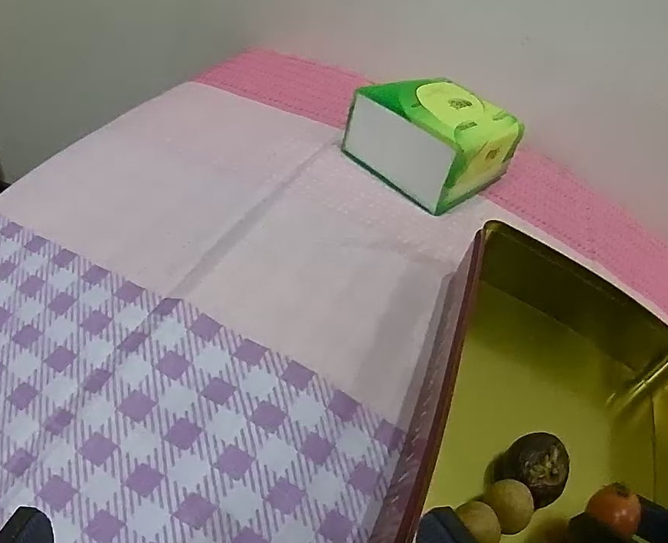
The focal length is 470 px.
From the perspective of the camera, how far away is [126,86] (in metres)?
0.651

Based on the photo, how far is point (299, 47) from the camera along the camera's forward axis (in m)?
0.527

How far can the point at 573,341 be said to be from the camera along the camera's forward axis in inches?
11.35

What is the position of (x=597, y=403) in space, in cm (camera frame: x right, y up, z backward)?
(17.0, -7.0, -25.8)

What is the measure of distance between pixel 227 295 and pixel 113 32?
575mm

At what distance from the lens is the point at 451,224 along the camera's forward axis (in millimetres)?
346

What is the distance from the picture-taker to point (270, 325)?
236mm

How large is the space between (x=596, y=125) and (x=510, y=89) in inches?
3.91

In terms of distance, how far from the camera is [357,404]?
0.216 m

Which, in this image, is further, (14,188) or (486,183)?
(486,183)

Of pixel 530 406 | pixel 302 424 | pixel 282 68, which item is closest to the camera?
pixel 302 424

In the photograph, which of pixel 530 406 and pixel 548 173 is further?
pixel 548 173

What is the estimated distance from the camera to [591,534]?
0.541 feet

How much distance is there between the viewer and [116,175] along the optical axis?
0.305 meters

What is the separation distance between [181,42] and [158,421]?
560 mm

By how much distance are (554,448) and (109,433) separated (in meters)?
0.207

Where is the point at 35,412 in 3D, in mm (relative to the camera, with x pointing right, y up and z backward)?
(-131, -58, -172)

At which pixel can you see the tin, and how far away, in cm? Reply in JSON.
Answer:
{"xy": [437, 396], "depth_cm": 18.1}
